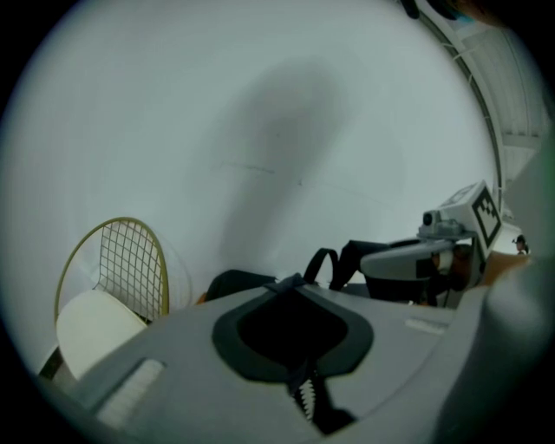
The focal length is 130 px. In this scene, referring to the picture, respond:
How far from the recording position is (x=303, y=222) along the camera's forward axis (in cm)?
35.3

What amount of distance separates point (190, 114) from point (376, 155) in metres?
0.545

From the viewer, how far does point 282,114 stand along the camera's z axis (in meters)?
0.279

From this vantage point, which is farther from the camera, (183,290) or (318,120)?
(183,290)

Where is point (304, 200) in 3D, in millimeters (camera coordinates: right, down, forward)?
(64, -57, 339)

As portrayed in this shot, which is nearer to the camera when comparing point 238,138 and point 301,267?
point 238,138

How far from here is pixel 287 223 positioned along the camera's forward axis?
0.350 metres

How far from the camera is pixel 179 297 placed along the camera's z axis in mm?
388

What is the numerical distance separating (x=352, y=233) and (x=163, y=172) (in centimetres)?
58.0

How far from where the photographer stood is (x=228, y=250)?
1.163 feet

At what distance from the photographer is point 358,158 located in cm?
32.0

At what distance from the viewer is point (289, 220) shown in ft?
1.143

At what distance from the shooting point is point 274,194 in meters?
0.329

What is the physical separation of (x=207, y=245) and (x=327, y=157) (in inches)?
16.24

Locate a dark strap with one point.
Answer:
(289, 284)

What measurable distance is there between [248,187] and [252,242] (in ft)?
0.484

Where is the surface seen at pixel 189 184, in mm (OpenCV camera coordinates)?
(-242, -102, 300)
